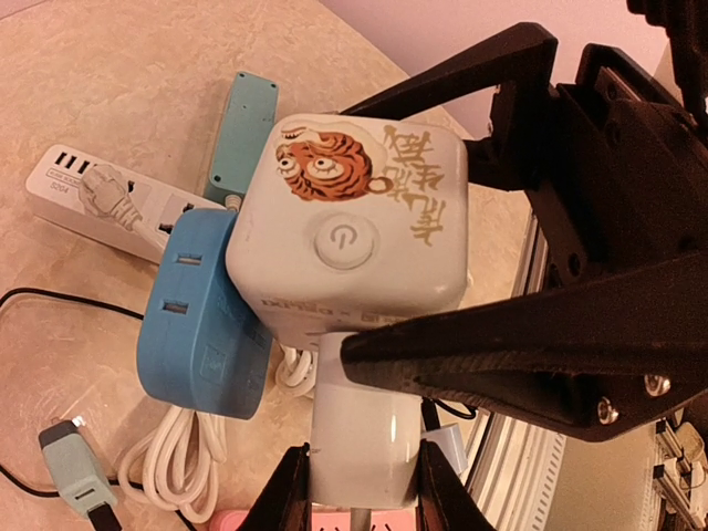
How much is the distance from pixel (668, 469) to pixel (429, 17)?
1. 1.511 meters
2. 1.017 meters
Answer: 2.
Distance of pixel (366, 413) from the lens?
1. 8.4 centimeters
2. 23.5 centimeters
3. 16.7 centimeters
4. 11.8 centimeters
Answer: 1.
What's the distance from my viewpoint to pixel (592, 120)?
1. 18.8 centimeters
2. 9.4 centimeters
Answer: 2.
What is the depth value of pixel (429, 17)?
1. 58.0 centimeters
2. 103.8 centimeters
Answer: 1.
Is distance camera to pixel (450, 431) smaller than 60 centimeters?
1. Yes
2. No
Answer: 1.
